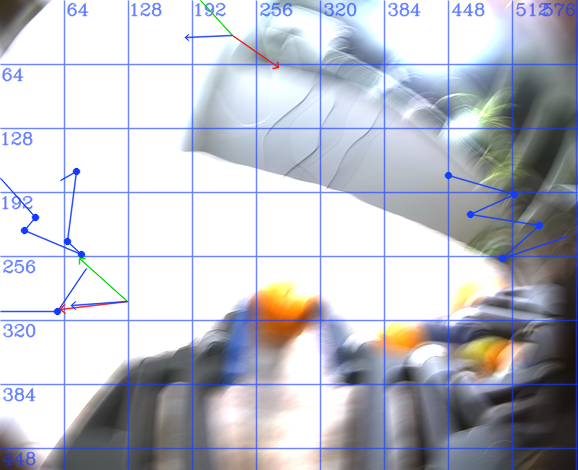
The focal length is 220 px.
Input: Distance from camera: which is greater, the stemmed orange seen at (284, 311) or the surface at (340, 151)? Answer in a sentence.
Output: It would be the surface at (340, 151).
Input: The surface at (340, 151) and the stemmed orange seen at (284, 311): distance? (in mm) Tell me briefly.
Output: About 473 millimetres apart.
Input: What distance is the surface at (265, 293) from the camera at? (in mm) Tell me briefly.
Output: Somewhere near 122 millimetres.
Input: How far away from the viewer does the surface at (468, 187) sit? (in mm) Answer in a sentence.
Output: The camera is 560 millimetres from the surface at (468, 187).
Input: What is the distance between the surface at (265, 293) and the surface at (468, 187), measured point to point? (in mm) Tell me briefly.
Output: Roughly 810 millimetres.
